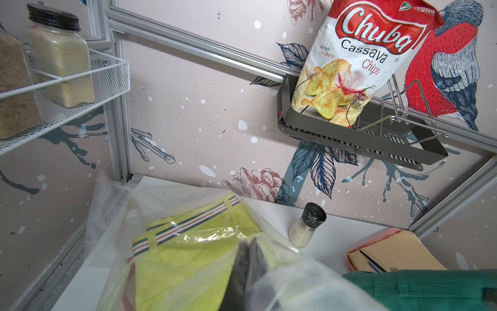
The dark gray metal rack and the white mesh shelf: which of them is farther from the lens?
the dark gray metal rack
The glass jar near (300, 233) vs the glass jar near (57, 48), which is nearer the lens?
the glass jar near (57, 48)
